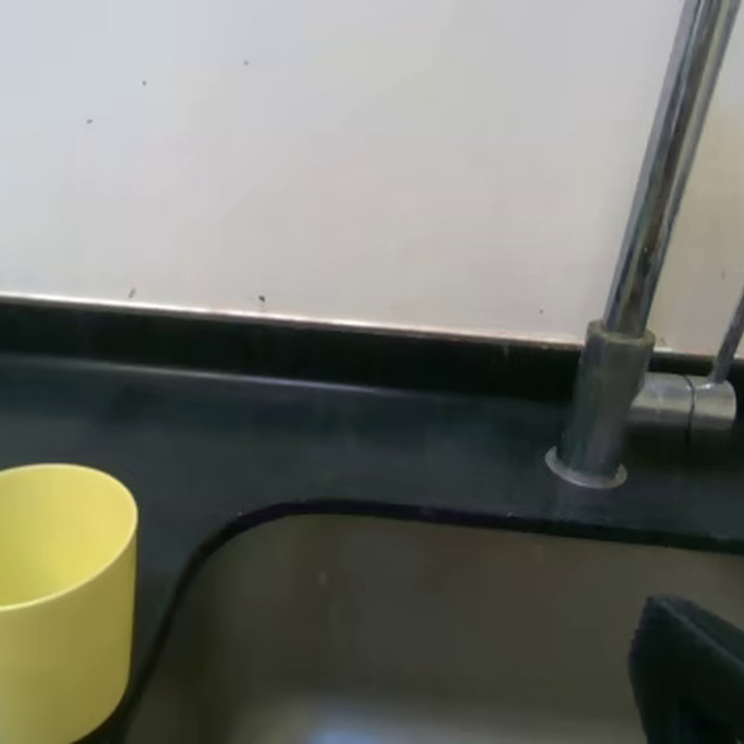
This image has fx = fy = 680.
If the faucet at (627, 395) swapped spots with whatever lies at the centre of the frame, would the centre item head right or left?
a. right
b. left

a

If this photo were printed on clear film and viewed from the front, would the yellow cup at (34, 525) be on the right or left of the faucet at (627, 395)?
a. right
b. left

b

When adding a border on one side to centre the yellow cup at (34, 525), which side gets the border, left or right?
a. left
b. right

a

